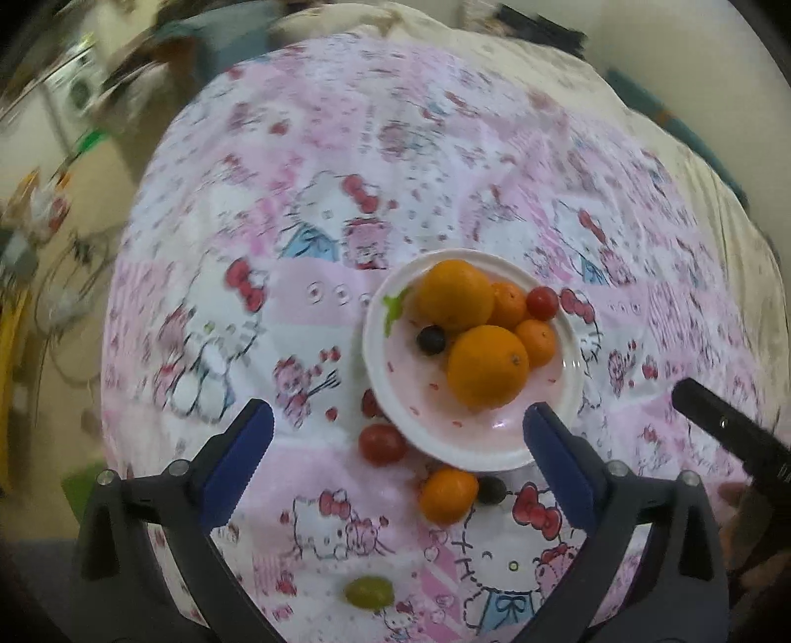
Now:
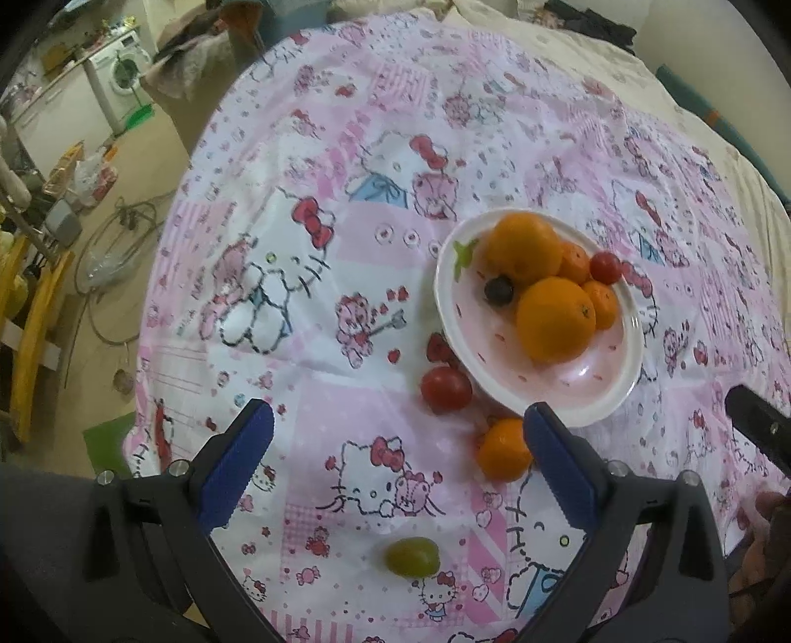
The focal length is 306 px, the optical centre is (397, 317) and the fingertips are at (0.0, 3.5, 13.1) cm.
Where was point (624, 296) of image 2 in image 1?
[563, 328]
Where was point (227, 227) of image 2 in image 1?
[167, 291]
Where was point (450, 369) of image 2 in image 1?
[385, 425]
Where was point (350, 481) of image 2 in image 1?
[303, 531]
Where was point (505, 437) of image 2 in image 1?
[441, 486]
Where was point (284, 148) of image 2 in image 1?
[215, 202]
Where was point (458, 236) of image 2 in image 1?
[388, 287]
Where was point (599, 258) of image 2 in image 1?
[536, 294]
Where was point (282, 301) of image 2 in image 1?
[223, 371]
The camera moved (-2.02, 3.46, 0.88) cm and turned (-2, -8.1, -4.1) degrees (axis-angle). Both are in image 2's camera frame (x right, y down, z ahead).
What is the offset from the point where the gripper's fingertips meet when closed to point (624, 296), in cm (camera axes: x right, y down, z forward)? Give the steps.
Same point in image 1: (563, 328)
Lens distortion: too large to triangulate
Depth ≈ 22.9 cm
Right of the camera ≈ 21.4 cm
Down from the camera ≈ -2.0 cm
From the fingertips = (right, down, depth) - fingertips = (21.4, -2.0, 22.9) - (0.0, 3.5, 13.1) = (21.4, -5.5, 9.8) cm
Between the fingers? no
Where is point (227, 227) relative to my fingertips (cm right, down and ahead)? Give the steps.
Same point in image 1: (167, 291)
Lens distortion: too large to triangulate
Depth ≈ 23.0 cm
Right of the camera ≈ -14.9 cm
Down from the camera ≈ -7.9 cm
From the fingertips = (right, down, depth) - fingertips = (-14.9, -7.9, 23.0) - (0.0, 3.5, 13.1) = (-14.9, -11.4, 9.9) cm
Between the fingers? no
